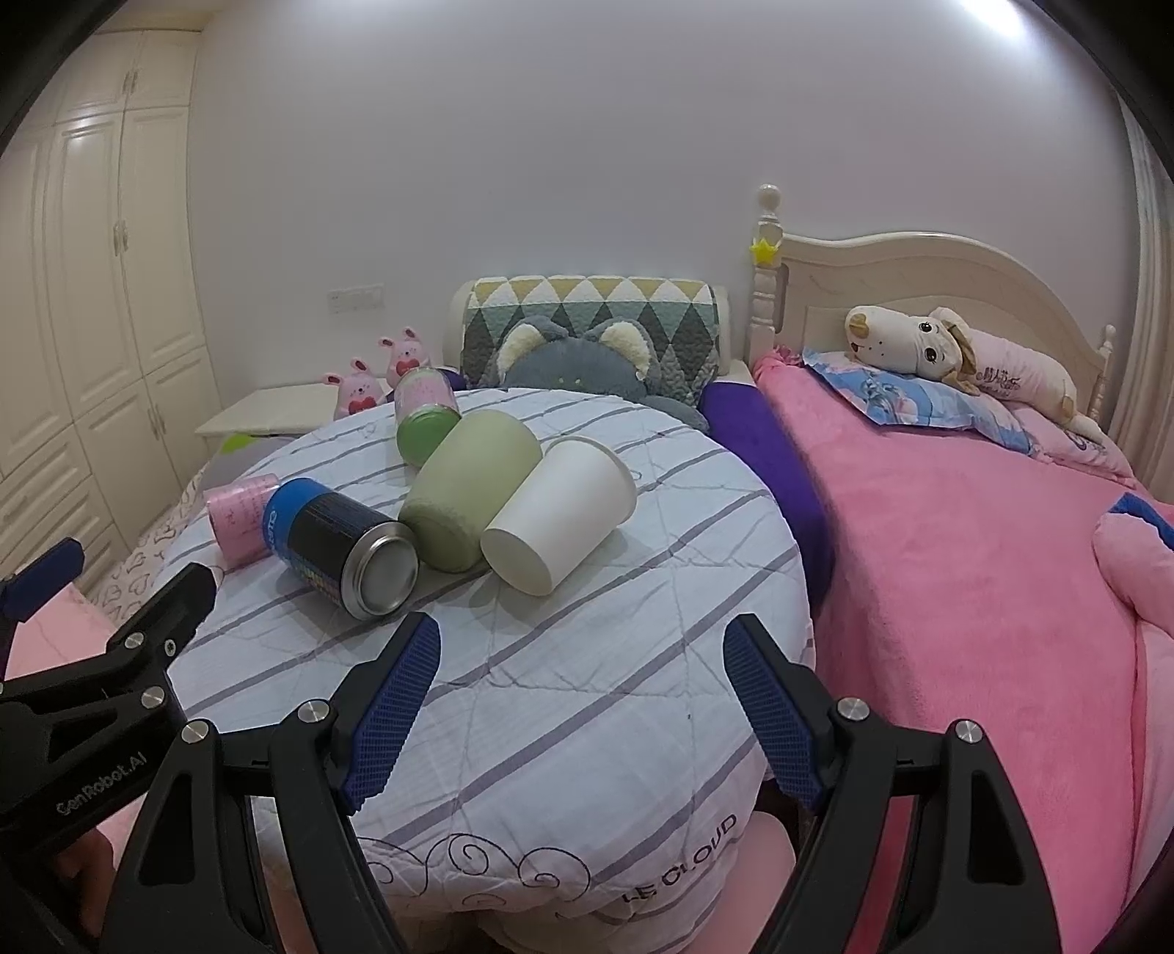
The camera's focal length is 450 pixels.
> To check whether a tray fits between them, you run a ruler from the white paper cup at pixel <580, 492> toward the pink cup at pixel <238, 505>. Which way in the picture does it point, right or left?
left
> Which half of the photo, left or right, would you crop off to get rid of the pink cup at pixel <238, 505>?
left
